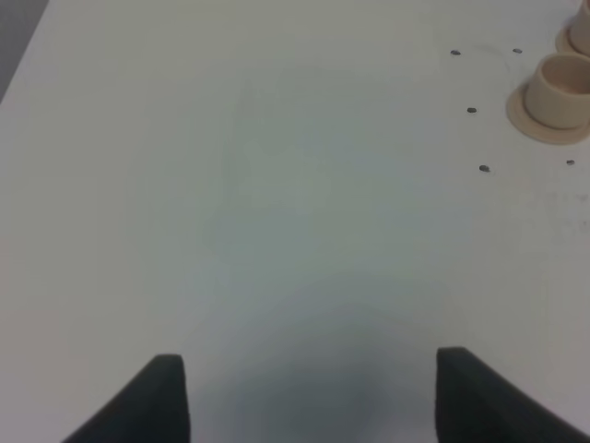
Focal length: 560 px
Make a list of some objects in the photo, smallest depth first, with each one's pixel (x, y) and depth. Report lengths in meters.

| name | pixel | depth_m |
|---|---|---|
| beige cup | [558, 94] | 0.367 |
| beige saucer | [517, 113] | 0.408 |
| beige cup | [579, 36] | 0.432 |
| beige saucer | [563, 44] | 0.449 |

